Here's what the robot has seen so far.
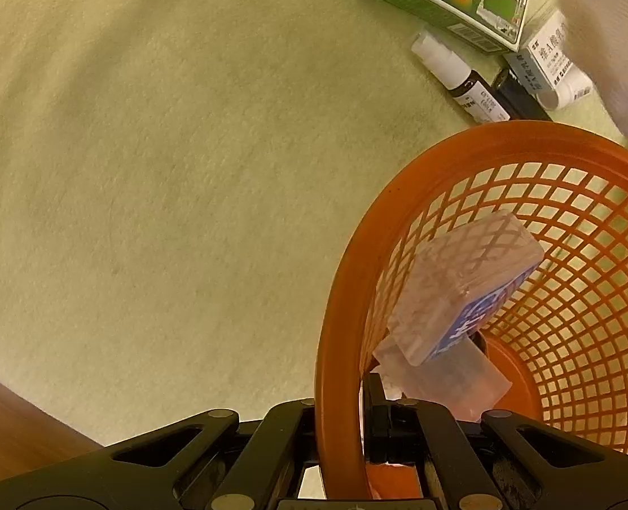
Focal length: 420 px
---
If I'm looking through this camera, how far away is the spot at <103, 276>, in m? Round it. 0.21 m.
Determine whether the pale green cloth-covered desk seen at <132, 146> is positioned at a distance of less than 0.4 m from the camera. Yes.
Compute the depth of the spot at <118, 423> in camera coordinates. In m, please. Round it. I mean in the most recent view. 0.23 m.
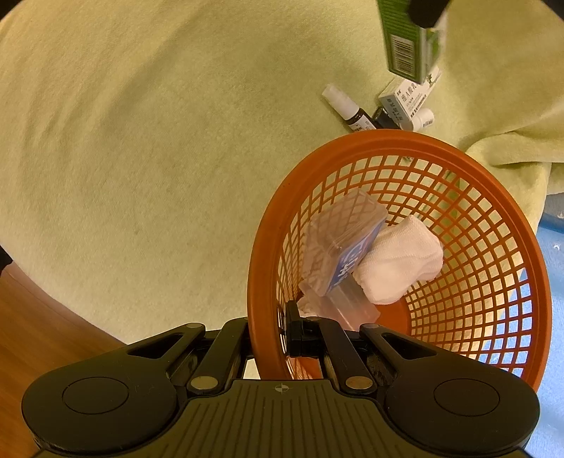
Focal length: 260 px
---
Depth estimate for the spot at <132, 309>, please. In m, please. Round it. 0.29 m.
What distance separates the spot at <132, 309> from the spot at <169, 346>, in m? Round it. 0.26 m.
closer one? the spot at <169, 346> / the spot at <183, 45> The spot at <169, 346>.
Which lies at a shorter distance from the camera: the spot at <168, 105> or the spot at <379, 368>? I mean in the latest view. The spot at <379, 368>.
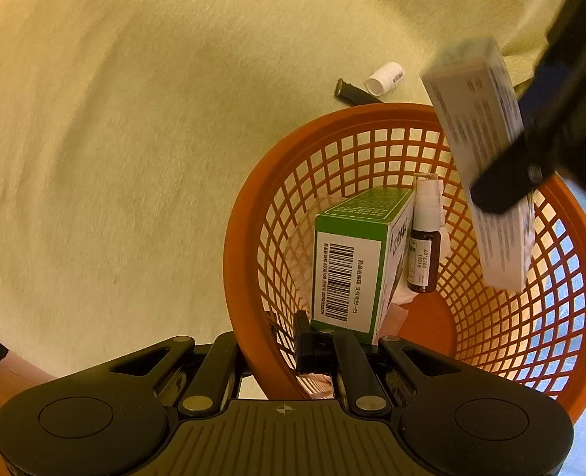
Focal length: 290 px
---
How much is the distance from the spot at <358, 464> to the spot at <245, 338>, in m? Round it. 0.05 m.
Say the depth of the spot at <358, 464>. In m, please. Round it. 0.04 m.
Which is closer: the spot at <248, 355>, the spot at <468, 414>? The spot at <468, 414>.
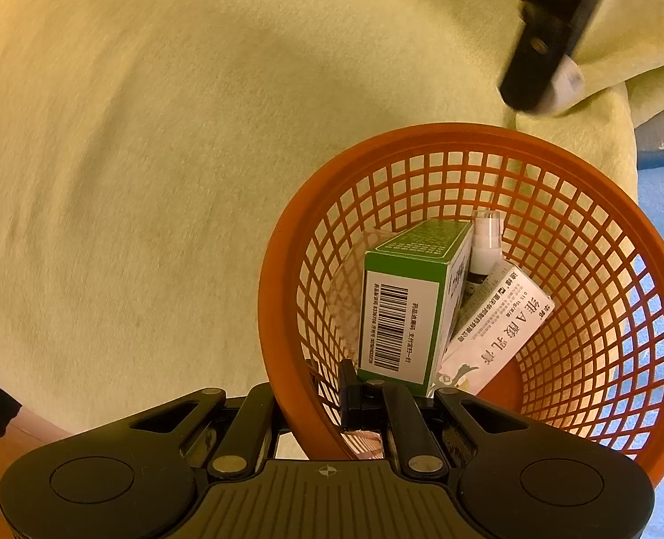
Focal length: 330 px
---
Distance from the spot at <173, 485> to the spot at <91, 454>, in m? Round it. 0.02 m.
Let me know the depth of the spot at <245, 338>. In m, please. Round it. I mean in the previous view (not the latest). 0.09 m.
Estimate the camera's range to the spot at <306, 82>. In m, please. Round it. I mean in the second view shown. 0.28 m.
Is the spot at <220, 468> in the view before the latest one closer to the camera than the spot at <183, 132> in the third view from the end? Yes.
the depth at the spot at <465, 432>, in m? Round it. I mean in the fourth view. 0.06 m.
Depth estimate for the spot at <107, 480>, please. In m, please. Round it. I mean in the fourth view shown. 0.04 m.
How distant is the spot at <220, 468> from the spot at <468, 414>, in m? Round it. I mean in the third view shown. 0.05 m.
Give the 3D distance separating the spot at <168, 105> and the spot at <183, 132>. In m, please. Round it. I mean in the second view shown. 0.04 m.
